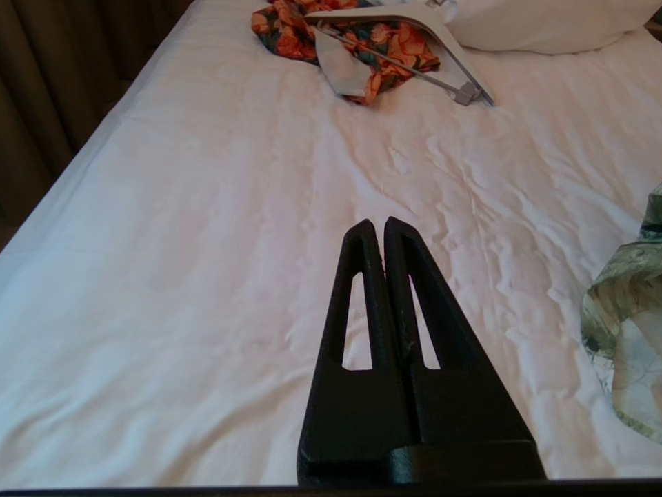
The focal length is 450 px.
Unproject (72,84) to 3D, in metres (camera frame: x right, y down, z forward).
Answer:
(-0.804, -0.511, 1.397)

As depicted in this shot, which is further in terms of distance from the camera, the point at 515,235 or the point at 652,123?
the point at 652,123

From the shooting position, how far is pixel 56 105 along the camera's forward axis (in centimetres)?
142.2

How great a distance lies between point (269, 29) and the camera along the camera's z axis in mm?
884

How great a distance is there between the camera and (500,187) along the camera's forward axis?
0.671 m

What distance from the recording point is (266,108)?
0.763 meters

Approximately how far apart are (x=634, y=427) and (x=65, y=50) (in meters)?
1.623

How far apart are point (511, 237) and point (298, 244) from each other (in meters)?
0.291

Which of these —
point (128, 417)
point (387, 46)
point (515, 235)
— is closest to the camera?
point (128, 417)

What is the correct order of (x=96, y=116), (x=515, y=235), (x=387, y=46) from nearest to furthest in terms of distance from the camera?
(x=515, y=235)
(x=387, y=46)
(x=96, y=116)

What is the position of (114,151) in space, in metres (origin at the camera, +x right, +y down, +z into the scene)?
(-0.296, -0.133, 0.614)

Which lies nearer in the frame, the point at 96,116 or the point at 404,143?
the point at 404,143

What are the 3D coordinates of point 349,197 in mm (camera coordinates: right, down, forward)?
(27, -71, 618)

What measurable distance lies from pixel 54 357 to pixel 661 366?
1.908 feet

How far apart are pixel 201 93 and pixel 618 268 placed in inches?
26.94

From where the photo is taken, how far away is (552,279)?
1.782ft

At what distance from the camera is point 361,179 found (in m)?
0.650

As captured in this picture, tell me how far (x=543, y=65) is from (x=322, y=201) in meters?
0.683

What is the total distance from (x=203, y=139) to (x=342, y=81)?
28.4 cm

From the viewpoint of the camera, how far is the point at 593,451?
1.287 feet

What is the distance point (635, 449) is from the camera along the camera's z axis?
39.5 cm

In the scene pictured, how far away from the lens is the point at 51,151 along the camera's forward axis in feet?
4.475
